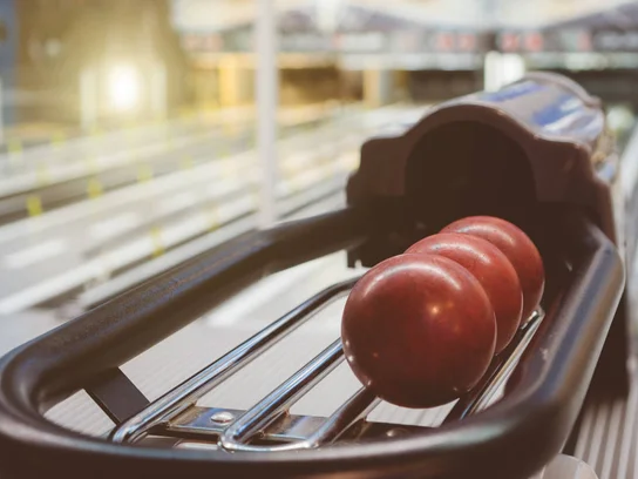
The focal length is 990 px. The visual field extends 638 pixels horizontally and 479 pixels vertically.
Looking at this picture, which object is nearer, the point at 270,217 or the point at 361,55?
the point at 270,217

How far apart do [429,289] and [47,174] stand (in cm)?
730

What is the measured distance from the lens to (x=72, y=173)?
8537 mm

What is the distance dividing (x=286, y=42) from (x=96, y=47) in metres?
5.28

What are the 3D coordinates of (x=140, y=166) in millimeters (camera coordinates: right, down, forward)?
(-1637, -671, 9016)

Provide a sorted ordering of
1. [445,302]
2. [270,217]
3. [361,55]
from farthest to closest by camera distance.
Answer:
[361,55]
[270,217]
[445,302]

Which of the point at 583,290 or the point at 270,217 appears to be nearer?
the point at 583,290

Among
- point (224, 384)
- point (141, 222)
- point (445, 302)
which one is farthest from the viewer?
point (141, 222)

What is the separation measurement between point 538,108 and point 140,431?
158cm

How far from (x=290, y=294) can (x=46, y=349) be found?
118 inches

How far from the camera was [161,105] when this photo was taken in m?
13.1

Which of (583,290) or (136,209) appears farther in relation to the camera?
(136,209)

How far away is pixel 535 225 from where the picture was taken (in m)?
2.56

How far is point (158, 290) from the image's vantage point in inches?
70.1

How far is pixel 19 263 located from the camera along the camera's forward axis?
5.18 metres

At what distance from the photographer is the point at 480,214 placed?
2.74 m

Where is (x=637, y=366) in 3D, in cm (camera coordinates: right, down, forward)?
(96, 39, 299)

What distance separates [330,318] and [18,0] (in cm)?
931

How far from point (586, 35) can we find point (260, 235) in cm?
663

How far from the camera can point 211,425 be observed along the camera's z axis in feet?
5.28

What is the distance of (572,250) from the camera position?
218 centimetres

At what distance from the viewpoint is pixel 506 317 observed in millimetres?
1840

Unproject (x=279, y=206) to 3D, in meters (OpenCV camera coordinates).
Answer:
(-0.29, -0.24, 7.17)
